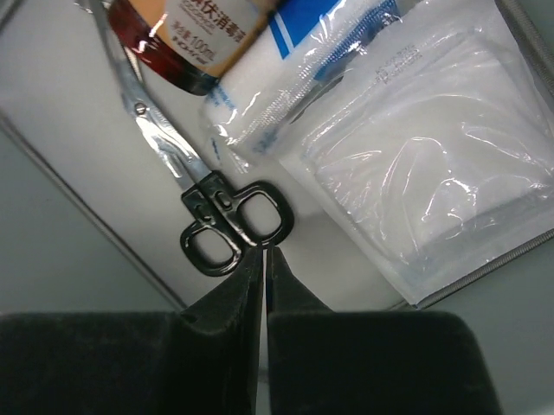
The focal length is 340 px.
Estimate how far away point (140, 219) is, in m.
0.185
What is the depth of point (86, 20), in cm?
15.9
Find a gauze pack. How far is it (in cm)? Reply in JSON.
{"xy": [426, 153], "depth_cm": 14.4}
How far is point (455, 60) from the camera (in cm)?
13.2
